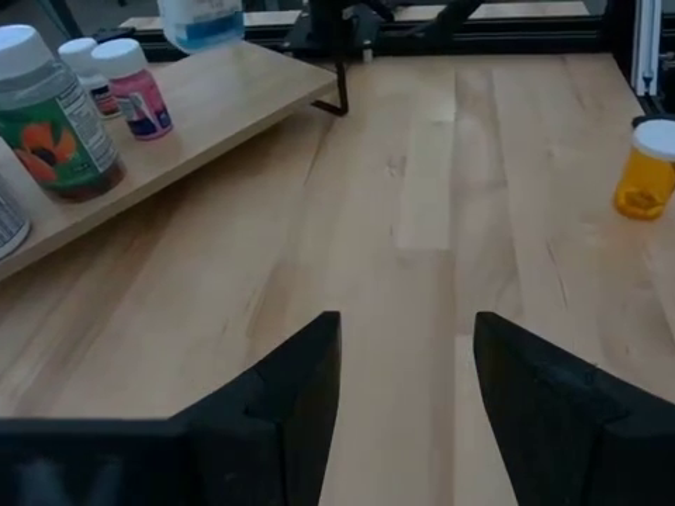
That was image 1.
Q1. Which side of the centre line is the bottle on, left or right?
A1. left

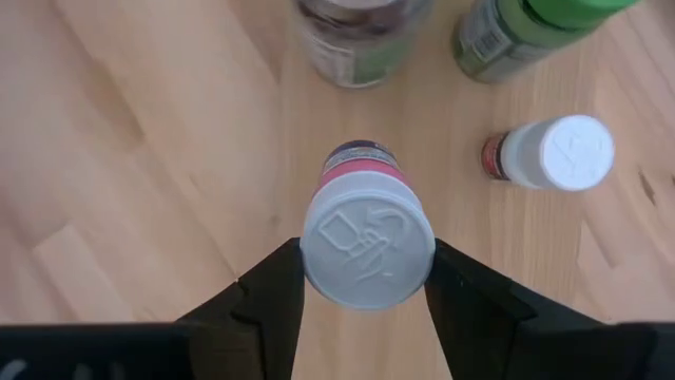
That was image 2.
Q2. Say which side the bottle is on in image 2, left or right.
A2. right

